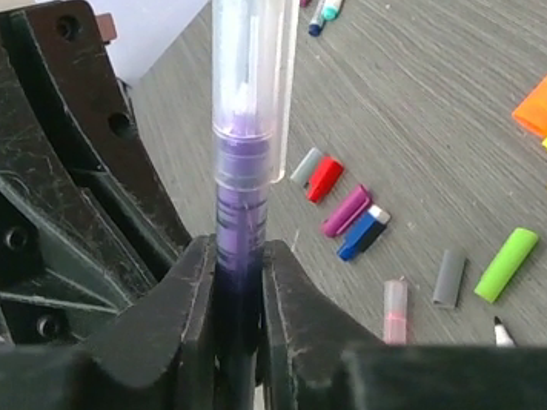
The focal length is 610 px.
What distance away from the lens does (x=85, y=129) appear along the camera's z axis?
163 millimetres

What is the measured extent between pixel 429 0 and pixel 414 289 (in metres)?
0.232

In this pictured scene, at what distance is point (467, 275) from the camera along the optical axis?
13.18 inches

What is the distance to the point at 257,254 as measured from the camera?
0.119 m

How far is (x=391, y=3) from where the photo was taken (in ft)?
1.595

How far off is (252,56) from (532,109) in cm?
28.9

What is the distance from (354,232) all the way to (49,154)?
262mm

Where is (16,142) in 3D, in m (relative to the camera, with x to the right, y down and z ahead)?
(-0.066, -0.016, 0.151)

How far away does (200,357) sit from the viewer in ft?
0.299

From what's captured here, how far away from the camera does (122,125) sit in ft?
0.572

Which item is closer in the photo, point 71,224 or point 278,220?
point 71,224

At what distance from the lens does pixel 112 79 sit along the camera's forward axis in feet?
0.573

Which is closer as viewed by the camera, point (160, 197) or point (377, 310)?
point (160, 197)

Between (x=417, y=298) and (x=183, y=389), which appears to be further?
(x=417, y=298)

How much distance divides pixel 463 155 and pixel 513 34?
0.089 meters

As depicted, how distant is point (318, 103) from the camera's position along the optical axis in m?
0.492

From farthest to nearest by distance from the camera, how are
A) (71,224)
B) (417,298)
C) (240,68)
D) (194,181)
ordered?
(194,181), (417,298), (71,224), (240,68)

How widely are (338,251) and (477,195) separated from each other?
9.3 centimetres

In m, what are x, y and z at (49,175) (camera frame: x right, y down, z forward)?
(-0.057, -0.008, 0.152)

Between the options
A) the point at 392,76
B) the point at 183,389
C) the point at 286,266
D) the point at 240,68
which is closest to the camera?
the point at 183,389

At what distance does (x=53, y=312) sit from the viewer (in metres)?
0.173

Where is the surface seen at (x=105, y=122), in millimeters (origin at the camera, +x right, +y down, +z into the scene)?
(-48, -24, 168)

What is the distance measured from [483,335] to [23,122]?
0.251 metres
